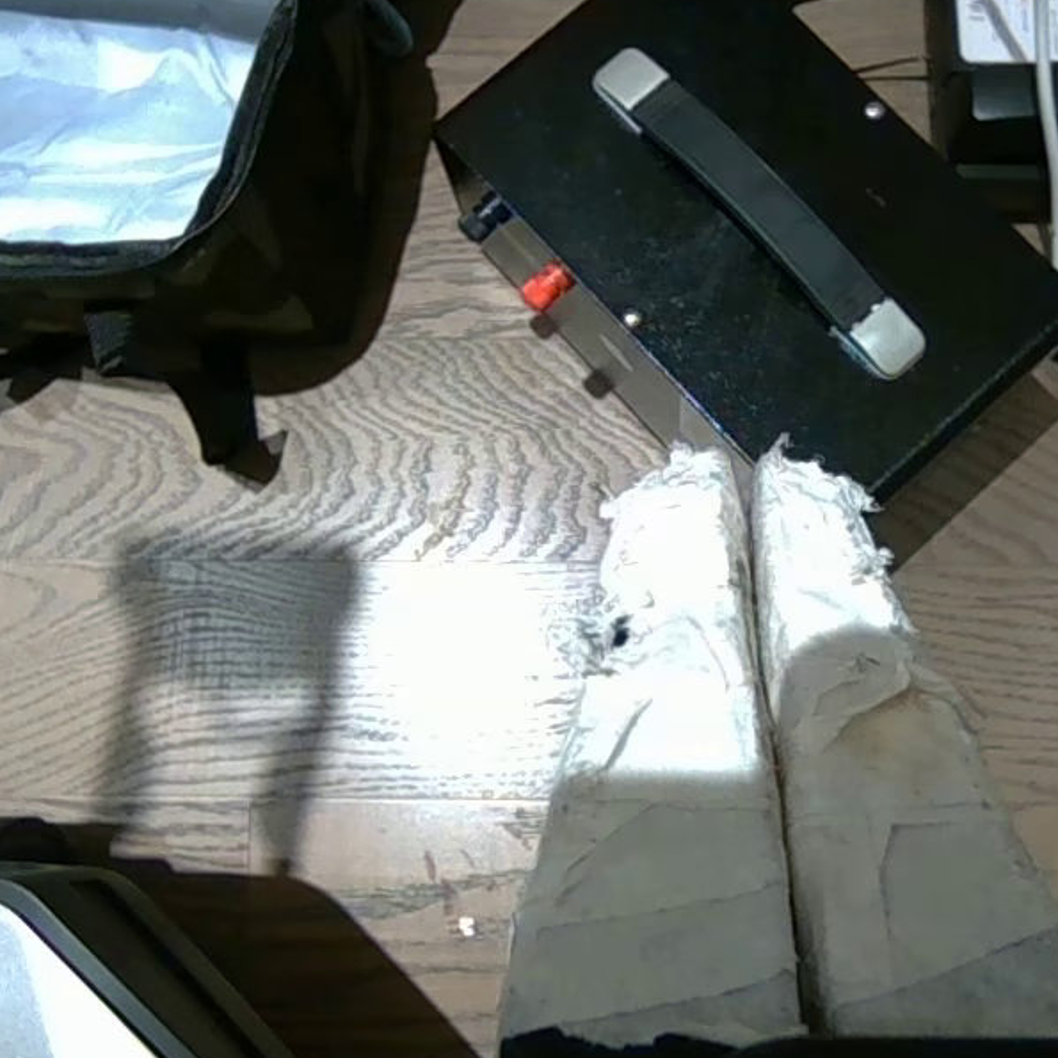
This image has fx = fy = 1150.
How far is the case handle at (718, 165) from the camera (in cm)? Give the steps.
True size ~ 20.2 cm
Edge pixels: (613, 59), (913, 363)
Size in the image = sqrt((913 - 613)**2 + (363 - 59)**2) = 427 px
Depth = focal length * true size / size in the image = 1150 * 20.2 / 427 = 54.4 cm
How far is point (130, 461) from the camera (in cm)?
66.9
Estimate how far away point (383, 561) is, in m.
0.658
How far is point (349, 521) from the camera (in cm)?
66.2
